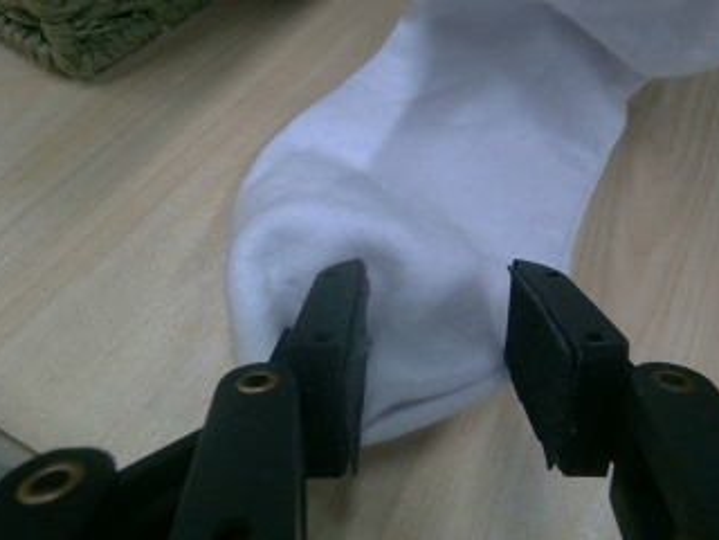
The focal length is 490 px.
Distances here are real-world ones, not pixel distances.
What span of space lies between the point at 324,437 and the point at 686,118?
196 mm

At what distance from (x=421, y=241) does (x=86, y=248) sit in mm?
74

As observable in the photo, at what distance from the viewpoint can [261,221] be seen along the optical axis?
0.103 meters

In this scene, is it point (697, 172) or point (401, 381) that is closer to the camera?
point (401, 381)

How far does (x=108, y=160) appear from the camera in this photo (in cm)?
12.4

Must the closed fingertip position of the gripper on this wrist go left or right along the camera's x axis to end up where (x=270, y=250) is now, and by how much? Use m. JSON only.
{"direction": "left", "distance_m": 0.035}

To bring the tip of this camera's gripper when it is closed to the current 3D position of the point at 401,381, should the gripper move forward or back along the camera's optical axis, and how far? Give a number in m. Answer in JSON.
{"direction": "back", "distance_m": 0.020}

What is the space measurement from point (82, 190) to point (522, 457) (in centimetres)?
11.9

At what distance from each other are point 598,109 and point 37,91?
0.565ft

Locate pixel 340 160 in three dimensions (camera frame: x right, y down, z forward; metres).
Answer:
(-0.005, -0.027, 0.121)

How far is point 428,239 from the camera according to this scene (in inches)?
4.18

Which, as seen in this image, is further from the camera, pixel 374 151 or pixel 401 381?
pixel 374 151

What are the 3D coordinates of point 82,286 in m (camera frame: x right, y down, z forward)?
(-0.059, 0.004, 0.108)

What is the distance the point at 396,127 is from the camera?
137 mm

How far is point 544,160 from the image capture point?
5.88 inches

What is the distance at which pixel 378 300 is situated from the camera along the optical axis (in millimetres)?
99

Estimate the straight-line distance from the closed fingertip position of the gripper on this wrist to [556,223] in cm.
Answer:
4.8

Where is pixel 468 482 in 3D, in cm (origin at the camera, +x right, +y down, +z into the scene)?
(2.3, 4.5, 10.3)

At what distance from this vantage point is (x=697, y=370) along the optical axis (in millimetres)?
128

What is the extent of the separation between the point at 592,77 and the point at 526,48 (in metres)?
0.027

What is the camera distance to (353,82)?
5.87 inches

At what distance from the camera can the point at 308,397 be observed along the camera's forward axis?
0.068m

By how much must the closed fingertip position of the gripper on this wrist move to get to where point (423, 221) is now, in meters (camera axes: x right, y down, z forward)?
(-0.002, -0.019, 0.001)

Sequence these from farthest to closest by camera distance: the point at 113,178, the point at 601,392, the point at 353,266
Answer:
1. the point at 113,178
2. the point at 353,266
3. the point at 601,392

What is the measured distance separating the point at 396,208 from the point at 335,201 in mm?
15

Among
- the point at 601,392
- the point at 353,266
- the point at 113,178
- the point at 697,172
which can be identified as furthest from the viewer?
the point at 697,172
